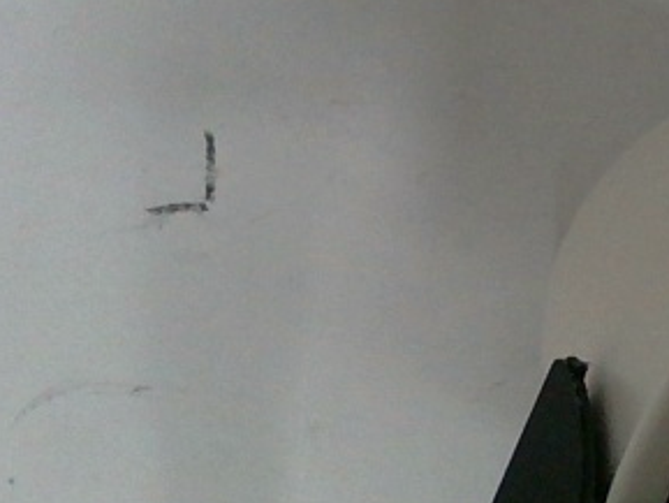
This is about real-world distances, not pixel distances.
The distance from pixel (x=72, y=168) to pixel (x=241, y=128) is 3.4 cm.
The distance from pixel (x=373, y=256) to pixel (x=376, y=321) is 1.3 cm.
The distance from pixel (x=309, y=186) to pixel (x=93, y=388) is 5.8 cm.
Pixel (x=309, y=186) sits 18.2 cm from the camera.
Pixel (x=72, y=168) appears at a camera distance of 18.9 cm.
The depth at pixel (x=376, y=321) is 18.4 cm.
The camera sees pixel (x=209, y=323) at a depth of 18.8 cm.
